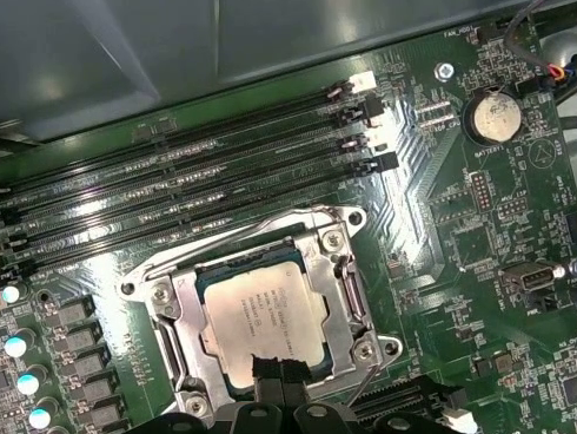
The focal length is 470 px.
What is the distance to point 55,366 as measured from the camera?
0.179 metres

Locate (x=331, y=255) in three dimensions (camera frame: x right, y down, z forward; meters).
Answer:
(0.017, 0.015, 0.187)

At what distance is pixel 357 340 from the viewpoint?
0.628 ft

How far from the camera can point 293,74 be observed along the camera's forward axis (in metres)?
0.183

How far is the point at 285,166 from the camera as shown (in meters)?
0.185

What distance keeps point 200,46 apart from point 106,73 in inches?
1.19

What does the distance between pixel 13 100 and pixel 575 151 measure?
232mm

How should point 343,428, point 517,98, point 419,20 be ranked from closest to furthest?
point 343,428, point 419,20, point 517,98

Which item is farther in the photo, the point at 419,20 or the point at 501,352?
the point at 501,352

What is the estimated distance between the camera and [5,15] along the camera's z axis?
78mm

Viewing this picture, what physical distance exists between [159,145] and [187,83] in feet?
0.103

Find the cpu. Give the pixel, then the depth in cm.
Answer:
(263,315), 18.2 cm

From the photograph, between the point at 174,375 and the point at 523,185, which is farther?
the point at 523,185

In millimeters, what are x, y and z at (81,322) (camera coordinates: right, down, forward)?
(-81, 41, 178)

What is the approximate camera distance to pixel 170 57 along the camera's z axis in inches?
4.89

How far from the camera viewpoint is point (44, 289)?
17.7cm

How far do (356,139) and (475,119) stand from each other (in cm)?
5.1

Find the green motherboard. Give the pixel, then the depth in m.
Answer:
(489, 208), 0.202 m

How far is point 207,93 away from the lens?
18.1 centimetres
